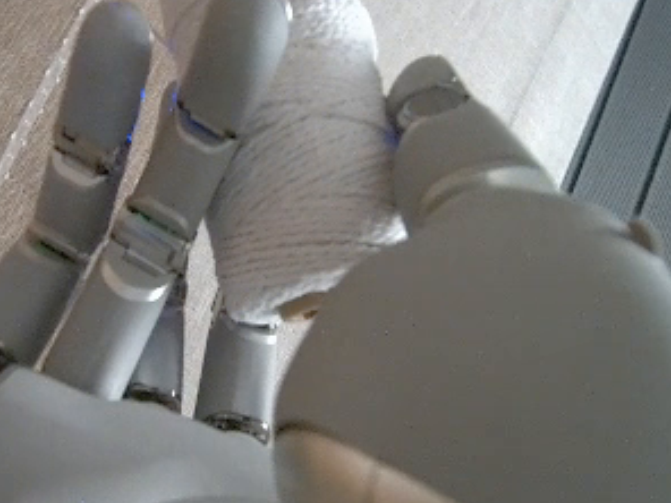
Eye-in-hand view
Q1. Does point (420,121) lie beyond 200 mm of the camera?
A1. no

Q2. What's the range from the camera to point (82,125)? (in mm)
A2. about 93 mm

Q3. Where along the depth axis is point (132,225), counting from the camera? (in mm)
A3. about 95 mm

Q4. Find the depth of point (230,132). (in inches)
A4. about 3.9 in

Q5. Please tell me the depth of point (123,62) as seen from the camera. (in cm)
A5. about 9.2 cm

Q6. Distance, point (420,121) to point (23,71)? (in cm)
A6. about 38.2 cm

